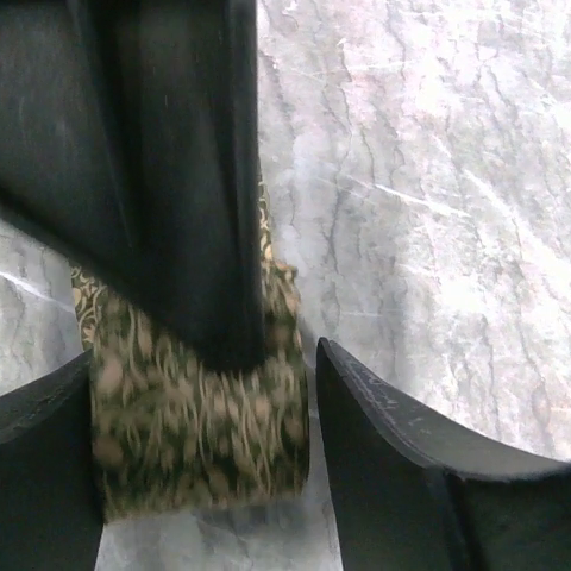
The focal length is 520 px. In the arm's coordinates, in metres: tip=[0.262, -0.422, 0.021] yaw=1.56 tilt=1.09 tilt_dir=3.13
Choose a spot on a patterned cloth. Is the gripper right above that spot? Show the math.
Patterned cloth: pixel (199, 431)
Going straight down, the gripper lands at: (223, 348)
Offset right in the image ~ -0.004 m
Offset up in the image ~ -0.021 m
Image right, in the arm's axes = (cos(yaw), sin(yaw)) = (cos(1.56), sin(1.56)) = (0.011, 1.000)
Image up, in the arm's axes = (-sin(yaw), cos(yaw)) = (-1.000, 0.011)
Move = offset right * image right + offset up * image up = -0.004 * (0.011, 1.000) + (-0.021) * (-1.000, 0.011) = (0.021, -0.004) m
Target = tip + move = (0.262, -0.422) + (0.021, -0.004) = (0.283, -0.426) m
Distance to move = sqrt(0.021**2 + (-0.004)**2) = 0.021 m
Lined up (within 0.02 m)? 0.021 >= 0.02, so no
